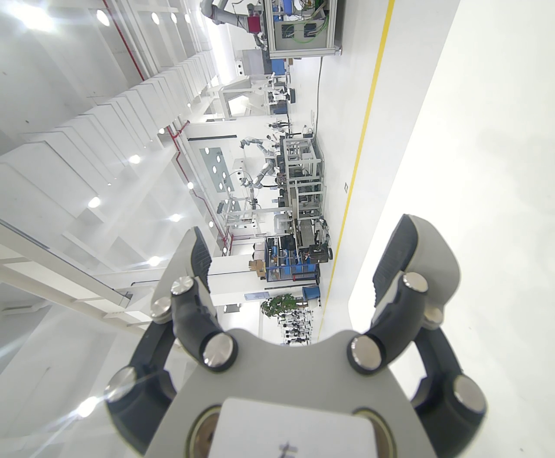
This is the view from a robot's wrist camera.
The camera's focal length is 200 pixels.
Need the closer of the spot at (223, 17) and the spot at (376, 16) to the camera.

the spot at (376, 16)

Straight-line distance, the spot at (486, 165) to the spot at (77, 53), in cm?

approx. 459 cm

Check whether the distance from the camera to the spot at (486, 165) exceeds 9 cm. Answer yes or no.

yes

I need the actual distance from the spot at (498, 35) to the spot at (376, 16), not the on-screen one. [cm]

approx. 224 cm

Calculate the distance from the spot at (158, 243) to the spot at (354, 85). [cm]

approx. 567 cm

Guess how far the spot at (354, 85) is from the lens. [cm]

approx. 226 cm

